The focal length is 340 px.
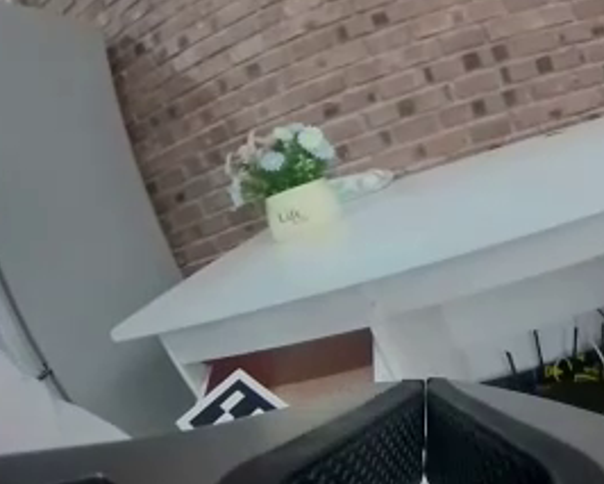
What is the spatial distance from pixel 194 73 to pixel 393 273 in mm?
913

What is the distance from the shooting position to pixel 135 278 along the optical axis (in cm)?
94.4

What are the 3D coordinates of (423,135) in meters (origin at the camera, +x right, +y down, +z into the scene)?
(0.285, -0.263, 0.778)

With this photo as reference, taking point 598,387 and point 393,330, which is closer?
point 393,330

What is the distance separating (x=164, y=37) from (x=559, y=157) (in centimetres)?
107.2

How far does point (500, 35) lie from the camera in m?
0.628

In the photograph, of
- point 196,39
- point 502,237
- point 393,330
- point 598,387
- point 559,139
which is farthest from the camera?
point 196,39

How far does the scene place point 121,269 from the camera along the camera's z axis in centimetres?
91.4

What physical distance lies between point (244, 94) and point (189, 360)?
686 mm

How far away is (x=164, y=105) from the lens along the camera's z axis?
1010 millimetres

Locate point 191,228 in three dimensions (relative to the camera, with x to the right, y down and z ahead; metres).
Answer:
(-0.336, -0.038, 1.104)

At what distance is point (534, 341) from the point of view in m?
0.717

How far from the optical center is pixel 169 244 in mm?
1155

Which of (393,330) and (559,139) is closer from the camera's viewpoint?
(393,330)

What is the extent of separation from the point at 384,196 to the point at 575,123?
0.531 m

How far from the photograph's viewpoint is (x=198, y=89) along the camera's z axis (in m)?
0.955

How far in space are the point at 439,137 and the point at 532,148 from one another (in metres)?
0.265

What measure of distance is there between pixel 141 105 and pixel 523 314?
1222mm

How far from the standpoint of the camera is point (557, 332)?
0.688 meters

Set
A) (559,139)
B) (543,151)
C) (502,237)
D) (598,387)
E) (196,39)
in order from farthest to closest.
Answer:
(196,39) > (598,387) > (559,139) > (543,151) > (502,237)

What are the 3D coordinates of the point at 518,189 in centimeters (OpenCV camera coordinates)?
(24.4, -5.9, 33.6)

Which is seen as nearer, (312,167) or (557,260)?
(557,260)

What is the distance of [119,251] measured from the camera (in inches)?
36.19
